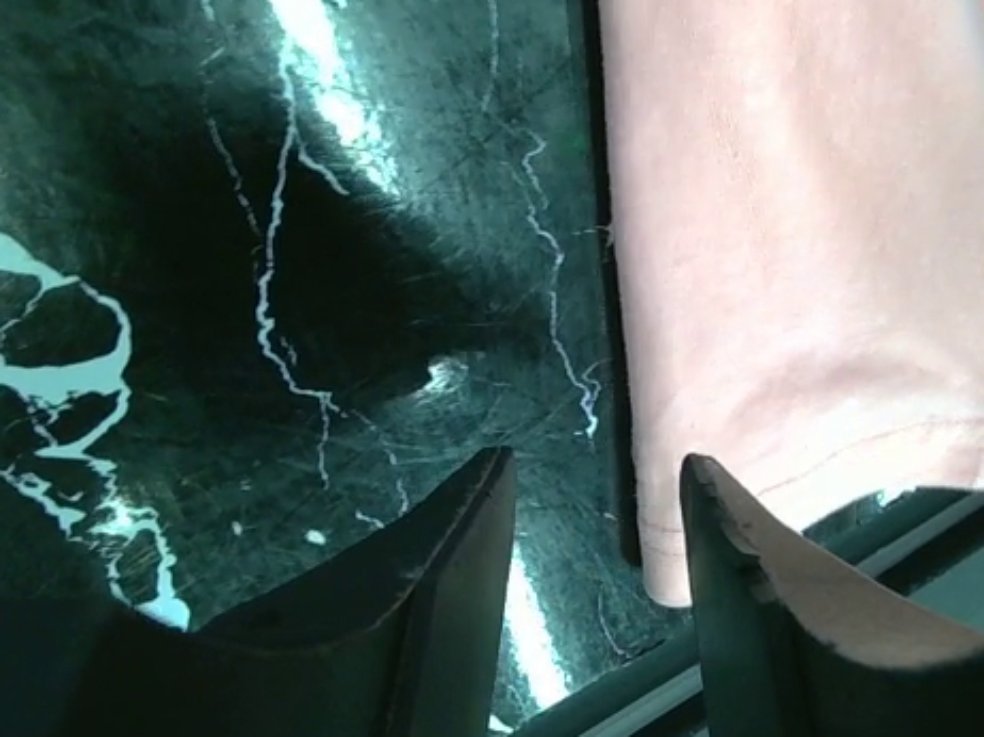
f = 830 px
[request] Measure the gap from the fingertips to the salmon-pink soft fabric t-shirt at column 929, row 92.
[reply] The salmon-pink soft fabric t-shirt is 11.5 centimeters away.
